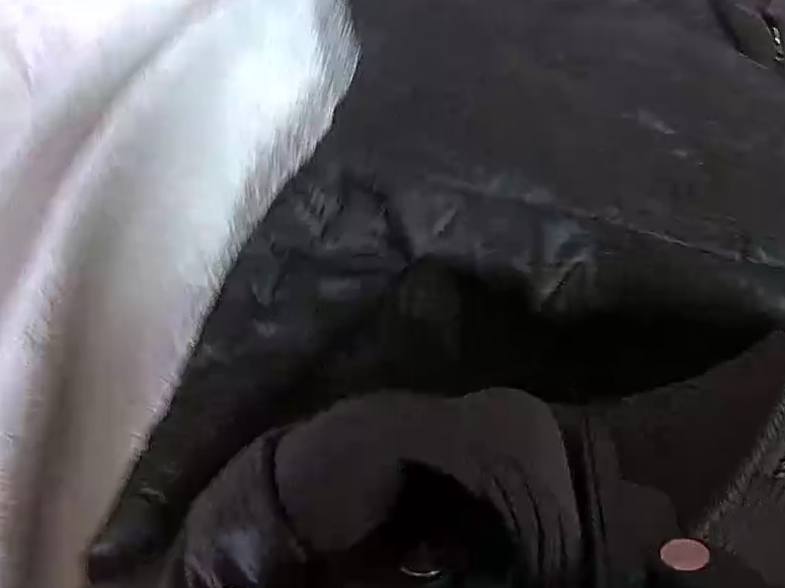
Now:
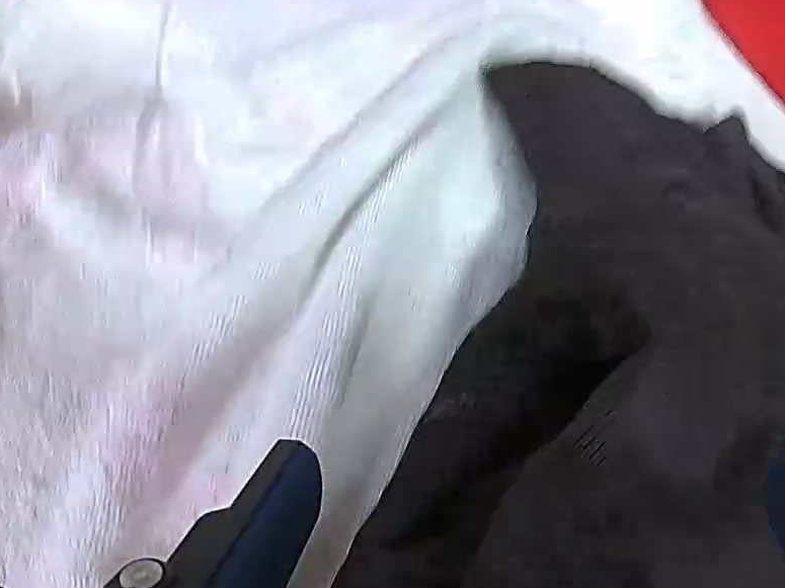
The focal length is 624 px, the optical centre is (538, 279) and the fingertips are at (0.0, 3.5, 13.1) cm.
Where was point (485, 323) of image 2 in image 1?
[258, 234]
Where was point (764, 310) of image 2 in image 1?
[720, 152]
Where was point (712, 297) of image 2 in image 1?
[633, 138]
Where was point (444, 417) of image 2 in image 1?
[206, 365]
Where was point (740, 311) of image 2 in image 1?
[682, 155]
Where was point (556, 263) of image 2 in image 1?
[349, 132]
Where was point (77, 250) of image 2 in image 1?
out of view
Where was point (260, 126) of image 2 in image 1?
[9, 62]
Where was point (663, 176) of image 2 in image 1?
out of view
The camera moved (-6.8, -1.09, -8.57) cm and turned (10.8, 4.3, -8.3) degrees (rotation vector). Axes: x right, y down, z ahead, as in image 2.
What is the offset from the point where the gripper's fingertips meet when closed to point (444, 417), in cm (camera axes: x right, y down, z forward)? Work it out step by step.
Same point in image 1: (206, 365)
Lens distortion: too large to triangulate
Estimated depth: about 20.3 cm
Right of the camera = (x - centre x) * depth / focal length = (444 - 538) * 20.3 / 624 = -3.1 cm
Down from the camera = (y - centre y) * depth / focal length = (417 - 279) * 20.3 / 624 = 4.5 cm
Offset = (right, down, depth) - fingertips = (-3.1, 4.5, 20.3) - (0.0, 3.5, 13.1) = (-3.1, 1.0, 7.2) cm
Between the fingers? no
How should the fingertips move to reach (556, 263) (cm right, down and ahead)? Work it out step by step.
Same point in image 1: (349, 132)
Lens distortion: small
Corrected for the turn = (349, 132) rotated by (-10.8, -4.3, 8.3) degrees = (318, 221)
Shift in x = 318 - 556 = -238 px
Pixels from centre = 318 - 538 = -220 px
Depth = (focal length * move right - pixels from centre * move ahead) / shift = (624 * (-6.8) - (-220) * (-8.57)) / (-238) = (-4243.2 - 1885.4) / (-238) = -6128.6 / (-238) = 25.8 cm
Right of the camera = (x - centre x) * depth / focal length = (556 - 538) * 25.8 / 624 = 0.7 cm
Down from the camera = (y - centre y) * depth / focal length = (263 - 279) * 25.8 / 624 = -0.7 cm
Offset = (right, down, depth) - fingertips = (0.7, -0.7, 25.8) - (0.0, 3.5, 13.1) = (0.7, -4.2, 12.7) cm
Between the fingers? no
